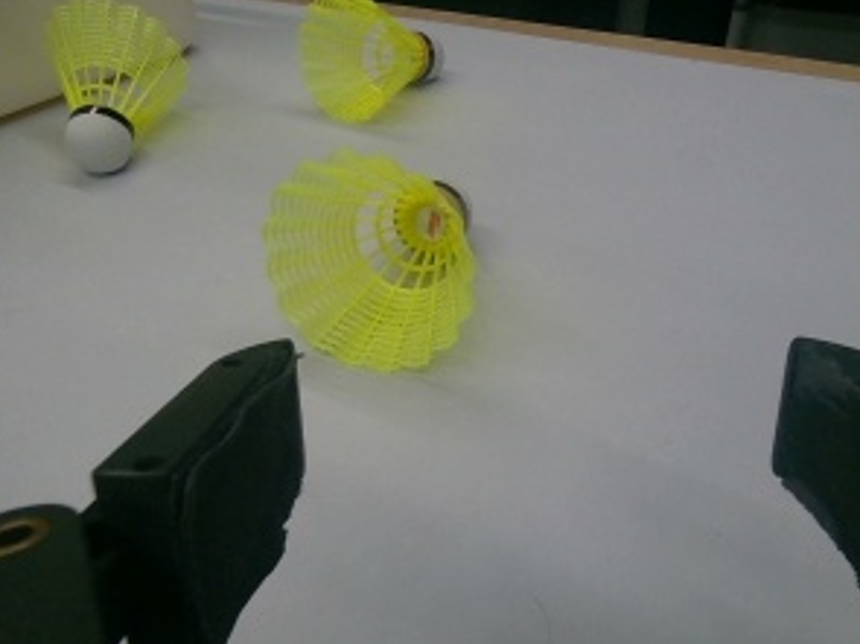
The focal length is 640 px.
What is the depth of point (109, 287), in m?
0.228
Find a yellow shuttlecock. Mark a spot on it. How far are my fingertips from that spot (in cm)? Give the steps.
Where the fingertips would meet: at (533, 368), depth ≈ 11.2 cm
Yellow shuttlecock: at (365, 225), depth ≈ 21.3 cm
Forward = object depth − fingertip depth = 21.3 − 11.2 = 10.1 cm
Right of the fingertips ≈ -4.8 cm
Down from the fingertips ≈ -4.2 cm
Distance = √(forward² + right² + down²) = √(10.1² + (-4.8)² + (-4.2)²) = 11.9 cm
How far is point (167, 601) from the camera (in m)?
0.063
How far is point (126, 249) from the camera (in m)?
0.246
